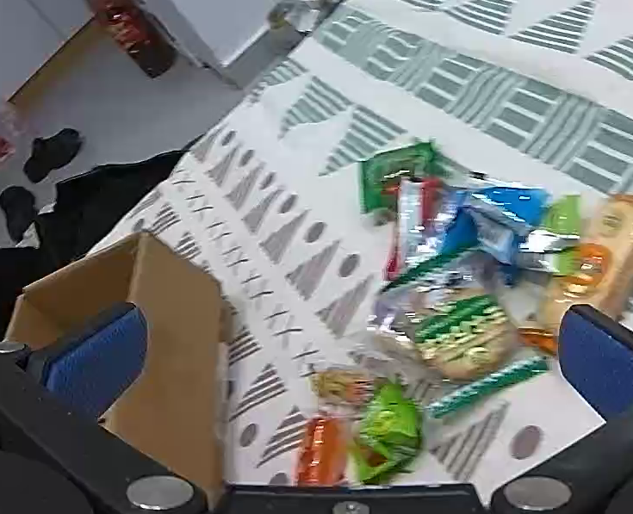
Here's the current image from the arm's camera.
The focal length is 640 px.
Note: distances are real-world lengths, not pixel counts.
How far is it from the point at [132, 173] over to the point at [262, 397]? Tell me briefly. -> Looks like 0.94 m.
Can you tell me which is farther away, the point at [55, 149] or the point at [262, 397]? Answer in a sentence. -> The point at [55, 149] is more distant.
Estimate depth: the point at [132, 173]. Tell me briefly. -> Close to 1.25 m.
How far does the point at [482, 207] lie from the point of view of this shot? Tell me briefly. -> Around 0.32 m.
